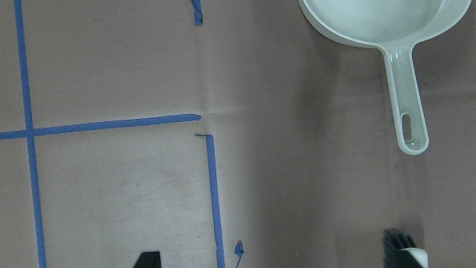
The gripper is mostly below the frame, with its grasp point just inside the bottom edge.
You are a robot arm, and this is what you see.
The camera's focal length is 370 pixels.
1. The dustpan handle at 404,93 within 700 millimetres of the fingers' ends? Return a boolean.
true
